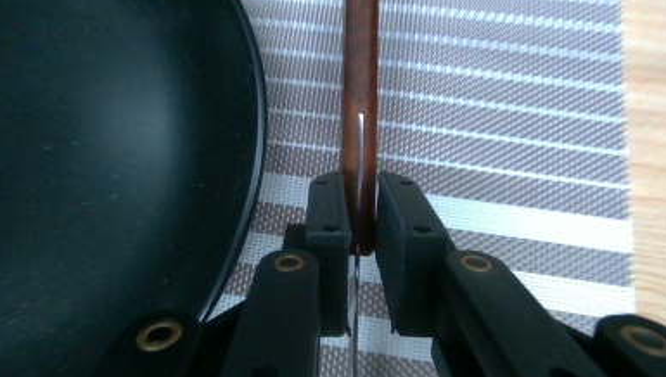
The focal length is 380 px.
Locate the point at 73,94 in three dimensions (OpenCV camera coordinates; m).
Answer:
(-0.099, -0.036, 0.140)

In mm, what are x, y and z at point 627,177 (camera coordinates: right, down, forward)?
(105, -4, 136)

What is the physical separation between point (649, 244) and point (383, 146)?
97mm

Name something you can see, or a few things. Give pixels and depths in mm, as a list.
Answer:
- mat [492,111]: 142 mm

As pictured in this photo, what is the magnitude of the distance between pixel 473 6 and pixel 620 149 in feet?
0.253

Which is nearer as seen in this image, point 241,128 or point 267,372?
point 267,372

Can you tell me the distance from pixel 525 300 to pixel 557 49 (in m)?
0.125

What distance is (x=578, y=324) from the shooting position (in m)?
0.126

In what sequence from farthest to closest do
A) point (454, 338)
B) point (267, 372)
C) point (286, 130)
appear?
1. point (286, 130)
2. point (454, 338)
3. point (267, 372)

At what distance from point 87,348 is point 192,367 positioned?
0.088m

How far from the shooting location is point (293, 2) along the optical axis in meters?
0.154

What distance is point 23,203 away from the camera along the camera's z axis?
0.132 m

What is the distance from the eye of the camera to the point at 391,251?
86mm

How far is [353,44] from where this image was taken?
0.337ft

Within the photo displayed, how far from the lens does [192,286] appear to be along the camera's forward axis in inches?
4.36

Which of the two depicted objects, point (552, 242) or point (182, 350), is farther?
point (552, 242)

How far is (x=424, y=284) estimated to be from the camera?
7.9 centimetres

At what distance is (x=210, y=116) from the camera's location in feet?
0.426
